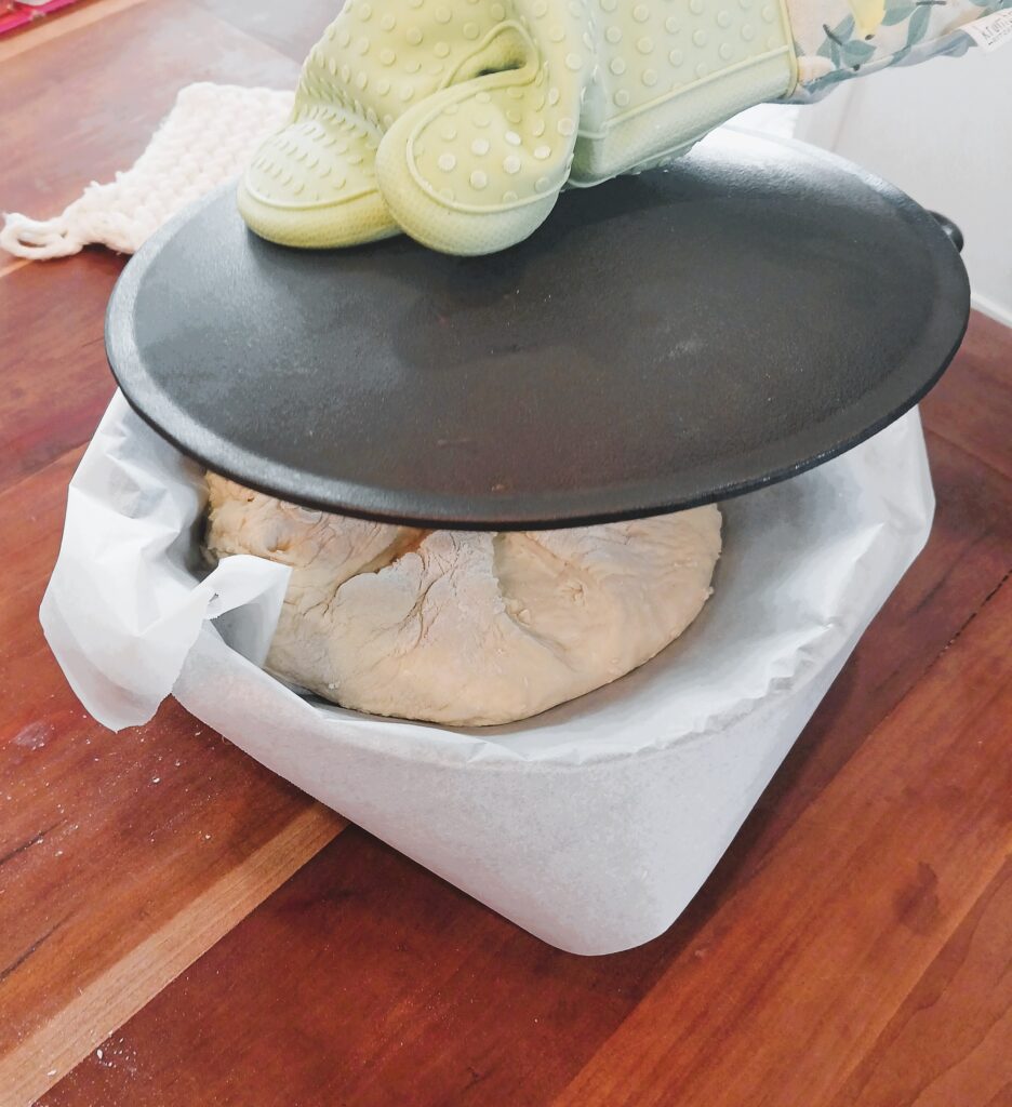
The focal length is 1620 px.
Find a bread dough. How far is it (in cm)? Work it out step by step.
Position in the image: (467, 603)
Opposite edges: (205, 550), (697, 612)
Size in pixels = √((697 - 205)² + (612 - 550)²) = 496 px
Real size ≈ 17.4 cm
Depth = focal length · real size / size in pixels = 1620 · 17.4 / 496 = 56.8 cm
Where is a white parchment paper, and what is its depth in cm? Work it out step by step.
Position in the image: (553, 774)
Opposite edges: (54, 648), (819, 701)
Size in pixels = √((819 - 54)² + (701 - 648)²) = 767 px
Real size ≈ 24.7 cm
Depth = focal length · real size / size in pixels = 1620 · 24.7 / 767 = 52.2 cm
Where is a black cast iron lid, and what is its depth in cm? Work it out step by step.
Position in the image: (551, 346)
Opposite edges: (120, 385), (963, 306)
Size in pixels = √((963 - 120)² + (385 - 306)²) = 847 px
Real size ≈ 27.1 cm
Depth = focal length · real size / size in pixels = 1620 · 27.1 / 847 = 51.8 cm
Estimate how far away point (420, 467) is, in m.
0.488
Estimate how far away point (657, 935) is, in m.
0.546
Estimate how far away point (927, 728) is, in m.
0.605
